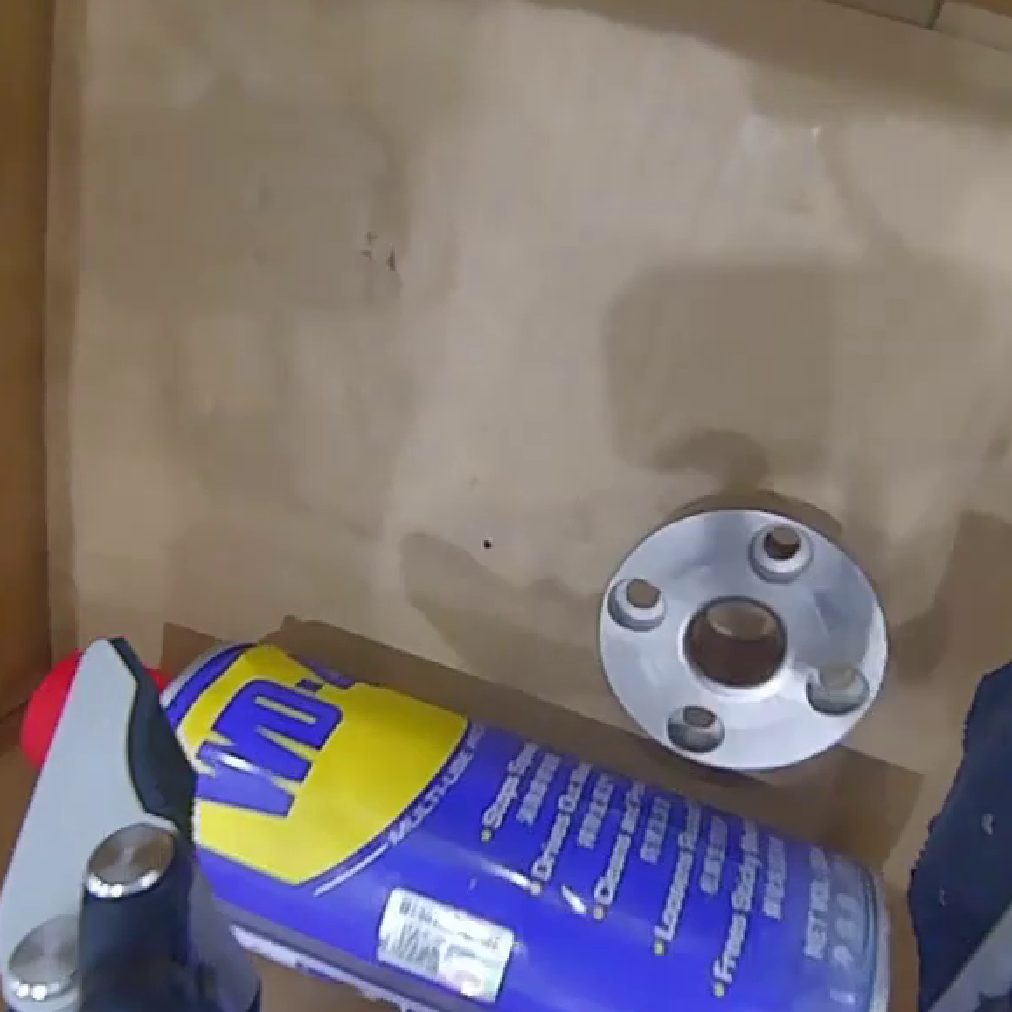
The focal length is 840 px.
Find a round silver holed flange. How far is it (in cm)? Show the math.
Pixel: (743, 642)
Opposite edges: (600, 638), (887, 638)
Apparent size = 887 - 600 = 287 px
True size ≈ 5.7 cm
Distance from the camera = focal length · true size / apparent size = 840 · 5.7 / 287 = 16.7 cm
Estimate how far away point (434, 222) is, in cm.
16.7
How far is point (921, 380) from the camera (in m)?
0.155
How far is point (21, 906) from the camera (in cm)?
8.3
